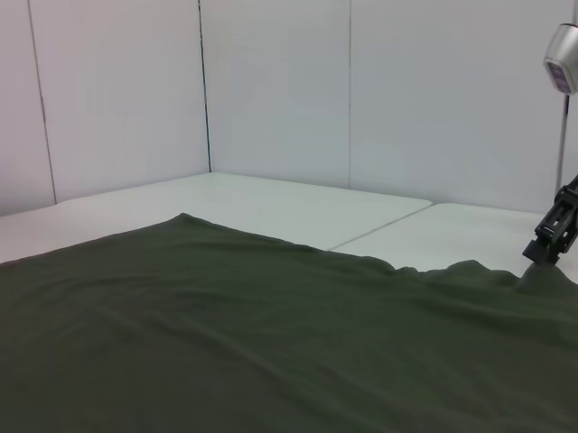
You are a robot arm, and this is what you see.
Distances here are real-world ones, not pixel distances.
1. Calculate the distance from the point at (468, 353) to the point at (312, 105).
The distance from the point at (468, 353) to the point at (312, 105) is 739 mm.
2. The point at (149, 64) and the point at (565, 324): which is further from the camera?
Looking at the point at (149, 64) and the point at (565, 324), the one further back is the point at (149, 64).
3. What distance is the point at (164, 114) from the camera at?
Looking through the camera, the point at (164, 114) is about 1184 mm away.
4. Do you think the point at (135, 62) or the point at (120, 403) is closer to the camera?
Comparing the point at (135, 62) with the point at (120, 403), the nearer to the camera is the point at (120, 403).
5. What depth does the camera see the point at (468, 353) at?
In camera coordinates, the point at (468, 353) has a depth of 452 mm.
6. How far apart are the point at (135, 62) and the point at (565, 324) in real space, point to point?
A string stretched from the point at (135, 62) to the point at (565, 324) would measure 926 mm.
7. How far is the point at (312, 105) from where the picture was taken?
The point at (312, 105) has a depth from the camera of 1103 mm.
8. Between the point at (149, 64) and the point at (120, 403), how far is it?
Between the point at (120, 403) and the point at (149, 64), the distance is 884 mm.
